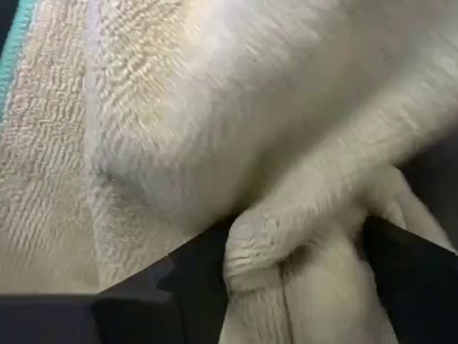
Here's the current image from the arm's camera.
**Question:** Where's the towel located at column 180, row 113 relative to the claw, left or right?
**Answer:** left

